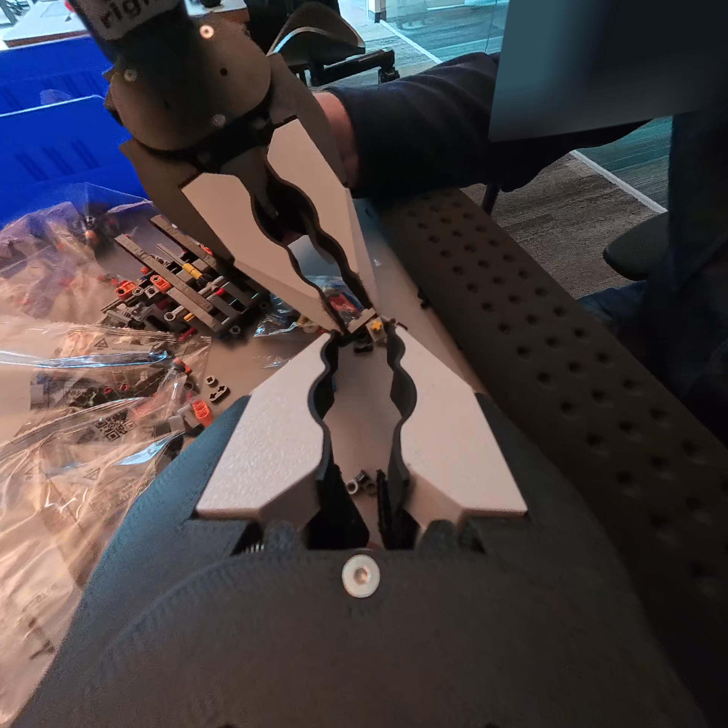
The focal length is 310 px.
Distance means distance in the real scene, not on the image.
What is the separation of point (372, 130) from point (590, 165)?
206.5cm

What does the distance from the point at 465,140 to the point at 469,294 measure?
0.556ft

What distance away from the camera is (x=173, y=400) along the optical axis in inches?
7.57

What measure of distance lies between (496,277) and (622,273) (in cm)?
30.0

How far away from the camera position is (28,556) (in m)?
0.141

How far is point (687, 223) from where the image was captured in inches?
8.96

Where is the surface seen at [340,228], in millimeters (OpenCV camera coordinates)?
(-11, -66, 149)

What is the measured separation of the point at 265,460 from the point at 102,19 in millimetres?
184

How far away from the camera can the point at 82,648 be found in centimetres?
4.5

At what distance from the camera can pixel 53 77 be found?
36.9 cm

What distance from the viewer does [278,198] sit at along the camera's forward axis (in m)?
0.172

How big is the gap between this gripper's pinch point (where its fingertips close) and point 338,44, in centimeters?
41.4

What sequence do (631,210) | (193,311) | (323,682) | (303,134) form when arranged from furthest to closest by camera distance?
(631,210) > (193,311) > (303,134) > (323,682)

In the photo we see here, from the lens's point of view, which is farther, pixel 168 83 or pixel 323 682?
pixel 168 83

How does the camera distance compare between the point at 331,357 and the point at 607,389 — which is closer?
the point at 331,357

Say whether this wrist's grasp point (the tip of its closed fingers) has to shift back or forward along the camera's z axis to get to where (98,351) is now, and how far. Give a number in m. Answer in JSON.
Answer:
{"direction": "forward", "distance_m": 0.068}

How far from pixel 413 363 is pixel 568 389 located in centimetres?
13.7

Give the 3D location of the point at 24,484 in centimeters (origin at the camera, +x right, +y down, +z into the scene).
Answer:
(-17.4, 6.2, 15.7)

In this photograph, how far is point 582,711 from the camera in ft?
0.122

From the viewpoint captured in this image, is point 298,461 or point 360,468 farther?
point 360,468

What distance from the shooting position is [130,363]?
219mm

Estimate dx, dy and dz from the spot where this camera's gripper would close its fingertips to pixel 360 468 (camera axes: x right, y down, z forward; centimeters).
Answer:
(-0.2, 8.2, 4.2)

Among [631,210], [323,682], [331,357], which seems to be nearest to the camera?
[323,682]

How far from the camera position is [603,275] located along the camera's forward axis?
1.242 metres

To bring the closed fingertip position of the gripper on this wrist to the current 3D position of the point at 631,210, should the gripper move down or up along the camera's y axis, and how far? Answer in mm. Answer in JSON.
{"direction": "up", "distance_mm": 716}

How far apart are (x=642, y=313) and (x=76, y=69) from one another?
72.1cm

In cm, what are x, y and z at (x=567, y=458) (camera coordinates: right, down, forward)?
(11.3, 5.3, 17.0)
